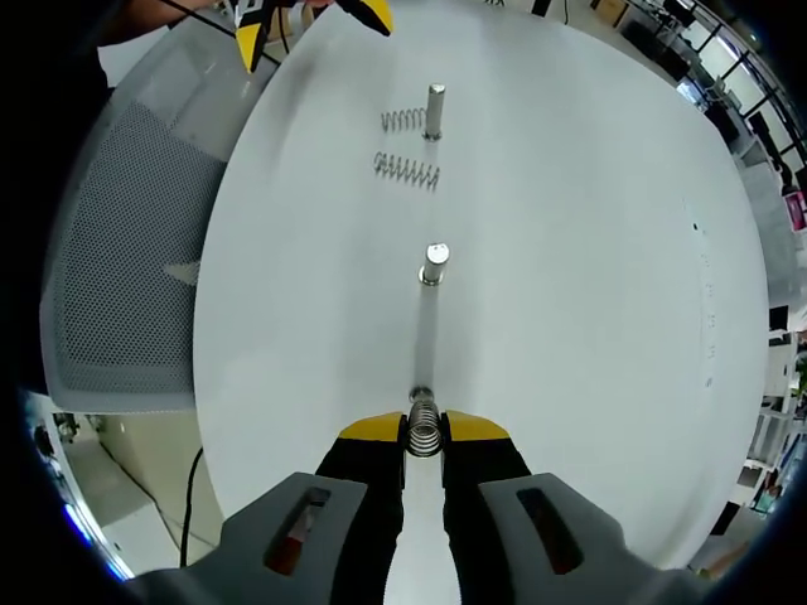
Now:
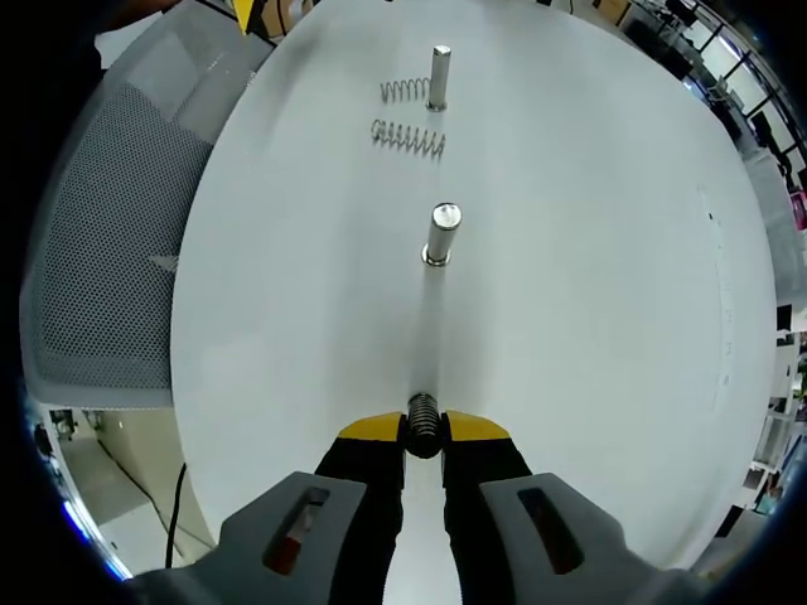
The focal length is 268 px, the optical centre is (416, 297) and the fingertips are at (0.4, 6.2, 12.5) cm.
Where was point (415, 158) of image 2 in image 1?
[413, 188]
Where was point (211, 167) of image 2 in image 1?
[224, 188]
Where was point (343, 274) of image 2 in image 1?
[351, 291]
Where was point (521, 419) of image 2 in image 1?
[508, 415]
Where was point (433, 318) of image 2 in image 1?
[429, 329]
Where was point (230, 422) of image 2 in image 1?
[248, 423]
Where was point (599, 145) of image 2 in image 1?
[585, 164]
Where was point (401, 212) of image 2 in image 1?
[399, 237]
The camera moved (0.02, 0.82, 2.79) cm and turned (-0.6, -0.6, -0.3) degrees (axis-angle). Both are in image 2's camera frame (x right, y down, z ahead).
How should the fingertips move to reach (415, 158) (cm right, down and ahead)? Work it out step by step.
Match in image 1: (413, 188)
Lens distortion: too large to triangulate
Estimated depth ≈ 16.6 cm
Right of the camera ≈ 0.0 cm
Down from the camera ≈ -9.5 cm
Offset = (right, down, depth) - fingertips = (0.0, -9.5, 16.6) - (0.4, 6.2, 12.5) = (-0.4, -15.7, 4.1) cm
Between the fingers? no
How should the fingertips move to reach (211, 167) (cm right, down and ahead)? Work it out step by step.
Match in image 1: (224, 188)
Lens distortion: too large to triangulate
Estimated depth ≈ 16.7 cm
Right of the camera ≈ -18.6 cm
Down from the camera ≈ -11.8 cm
Offset = (right, down, depth) - fingertips = (-18.6, -11.8, 16.7) - (0.4, 6.2, 12.5) = (-19.0, -18.0, 4.2) cm
Between the fingers? no
